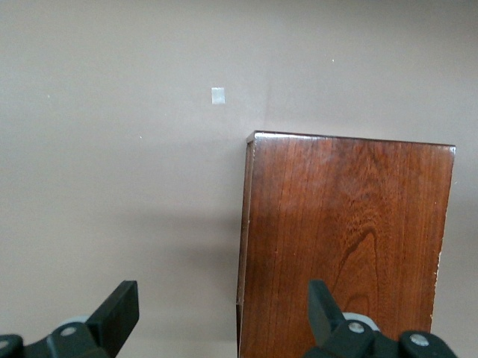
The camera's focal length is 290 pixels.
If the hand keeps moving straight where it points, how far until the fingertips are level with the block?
7.9 inches or so.
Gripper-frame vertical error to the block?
0.3 inches up in the wrist view.
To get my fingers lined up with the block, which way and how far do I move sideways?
It comes to 5.5 inches to the right.
